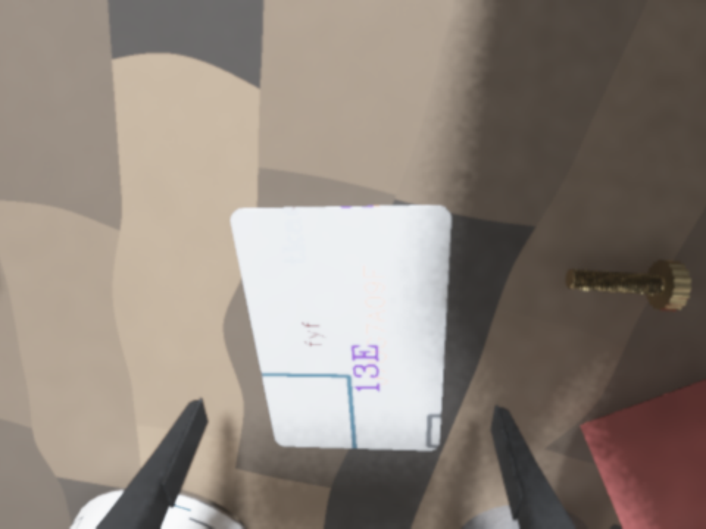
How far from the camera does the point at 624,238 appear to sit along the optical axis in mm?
111

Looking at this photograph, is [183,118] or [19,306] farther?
[19,306]

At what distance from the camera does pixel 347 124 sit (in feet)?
0.338

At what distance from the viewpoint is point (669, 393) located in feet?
0.431

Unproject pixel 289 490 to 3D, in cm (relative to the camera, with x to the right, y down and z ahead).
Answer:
(-2.3, 8.3, 17.1)

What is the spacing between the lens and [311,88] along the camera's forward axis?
0.100 m

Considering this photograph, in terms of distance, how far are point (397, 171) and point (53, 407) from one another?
141mm

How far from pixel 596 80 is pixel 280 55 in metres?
0.065

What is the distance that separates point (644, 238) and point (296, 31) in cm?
9.2

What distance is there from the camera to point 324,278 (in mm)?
123

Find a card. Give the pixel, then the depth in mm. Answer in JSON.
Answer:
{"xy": [349, 321], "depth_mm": 129}

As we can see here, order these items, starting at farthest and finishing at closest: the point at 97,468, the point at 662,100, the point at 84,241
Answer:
1. the point at 97,468
2. the point at 84,241
3. the point at 662,100

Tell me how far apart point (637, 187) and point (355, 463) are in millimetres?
120

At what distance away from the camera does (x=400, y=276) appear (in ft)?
0.395

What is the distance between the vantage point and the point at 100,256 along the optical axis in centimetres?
12.6

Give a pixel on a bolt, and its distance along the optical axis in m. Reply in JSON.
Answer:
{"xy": [658, 284], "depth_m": 0.107}

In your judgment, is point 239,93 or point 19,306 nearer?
point 239,93

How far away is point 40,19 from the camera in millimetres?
98

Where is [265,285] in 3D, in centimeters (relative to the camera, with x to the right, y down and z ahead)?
(-2.3, 0.6, 12.5)
